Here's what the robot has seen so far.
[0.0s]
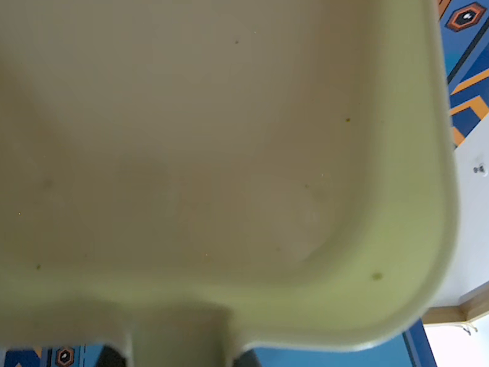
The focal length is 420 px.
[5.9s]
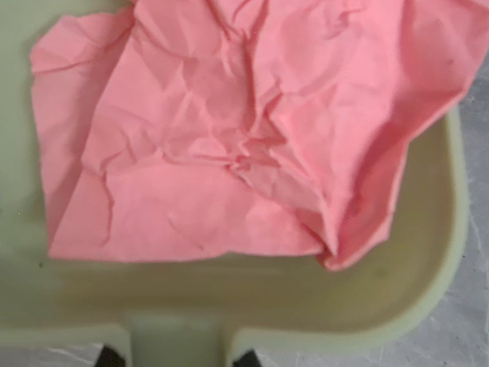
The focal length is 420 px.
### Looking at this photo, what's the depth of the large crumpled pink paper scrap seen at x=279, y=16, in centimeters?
about 9.4 cm

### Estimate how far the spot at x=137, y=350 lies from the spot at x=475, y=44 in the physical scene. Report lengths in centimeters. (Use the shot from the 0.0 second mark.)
about 69.1 cm

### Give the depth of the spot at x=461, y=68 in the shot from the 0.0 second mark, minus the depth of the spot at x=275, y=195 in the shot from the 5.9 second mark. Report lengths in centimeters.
57.4 cm

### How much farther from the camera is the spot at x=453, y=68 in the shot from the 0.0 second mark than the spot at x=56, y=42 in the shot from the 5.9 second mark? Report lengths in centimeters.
57.3 cm

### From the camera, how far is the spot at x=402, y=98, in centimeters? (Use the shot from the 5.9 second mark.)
about 10.0 cm

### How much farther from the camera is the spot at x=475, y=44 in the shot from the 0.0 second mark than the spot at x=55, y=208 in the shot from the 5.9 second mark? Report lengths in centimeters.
53.7 cm

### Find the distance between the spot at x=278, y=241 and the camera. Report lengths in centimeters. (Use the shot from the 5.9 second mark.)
about 10.5 cm

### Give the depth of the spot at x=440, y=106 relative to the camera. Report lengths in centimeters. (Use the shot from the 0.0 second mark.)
about 10.1 cm

